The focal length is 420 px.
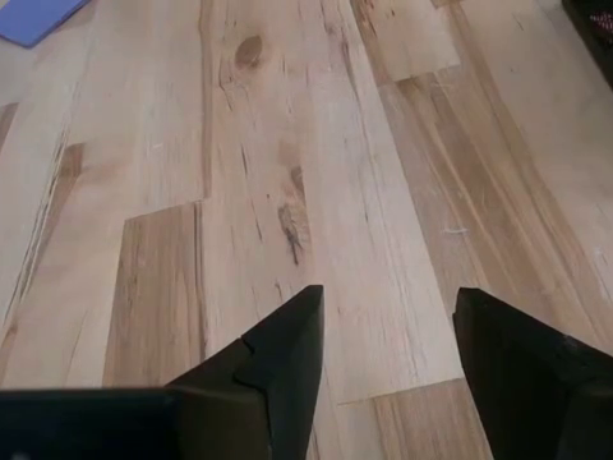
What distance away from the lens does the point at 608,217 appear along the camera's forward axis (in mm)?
141

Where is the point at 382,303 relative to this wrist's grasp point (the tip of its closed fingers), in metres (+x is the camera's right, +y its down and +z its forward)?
(0.005, 0.008, 0.043)

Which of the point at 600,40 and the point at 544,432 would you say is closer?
the point at 544,432

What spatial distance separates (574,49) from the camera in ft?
0.612

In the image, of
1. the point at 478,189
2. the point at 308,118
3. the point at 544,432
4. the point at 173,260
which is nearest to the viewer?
the point at 544,432

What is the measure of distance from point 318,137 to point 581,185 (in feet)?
0.378

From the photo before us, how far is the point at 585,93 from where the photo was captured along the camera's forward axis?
0.172 m

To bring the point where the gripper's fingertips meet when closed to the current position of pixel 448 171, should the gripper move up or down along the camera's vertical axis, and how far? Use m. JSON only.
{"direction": "up", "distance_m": 0.043}

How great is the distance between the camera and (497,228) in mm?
152

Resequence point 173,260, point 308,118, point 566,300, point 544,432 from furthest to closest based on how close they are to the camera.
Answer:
point 308,118 → point 173,260 → point 566,300 → point 544,432

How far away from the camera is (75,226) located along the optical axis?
0.215 meters

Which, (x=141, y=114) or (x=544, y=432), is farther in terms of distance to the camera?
(x=141, y=114)

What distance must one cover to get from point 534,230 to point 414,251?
45mm

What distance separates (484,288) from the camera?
0.465ft

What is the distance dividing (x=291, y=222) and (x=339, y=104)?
70 millimetres

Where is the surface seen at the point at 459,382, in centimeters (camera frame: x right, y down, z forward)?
(4.9, 4.9, 12.9)

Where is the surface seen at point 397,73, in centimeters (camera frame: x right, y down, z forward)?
(4.7, -8.0, 20.9)

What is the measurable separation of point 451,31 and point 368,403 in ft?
0.624

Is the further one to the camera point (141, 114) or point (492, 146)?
point (141, 114)

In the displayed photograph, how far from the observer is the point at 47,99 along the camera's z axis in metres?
0.283

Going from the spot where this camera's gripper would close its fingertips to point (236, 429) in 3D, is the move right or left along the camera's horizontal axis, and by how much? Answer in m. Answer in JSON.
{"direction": "left", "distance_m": 0.031}

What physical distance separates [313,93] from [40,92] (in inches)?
7.44

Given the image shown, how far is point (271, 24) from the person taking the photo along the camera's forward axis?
0.856ft

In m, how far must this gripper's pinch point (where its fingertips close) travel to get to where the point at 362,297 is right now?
0.047

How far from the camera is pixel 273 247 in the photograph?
0.176m

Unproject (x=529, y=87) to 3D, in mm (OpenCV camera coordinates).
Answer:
(103, -66, 182)

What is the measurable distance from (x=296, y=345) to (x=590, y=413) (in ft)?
0.152
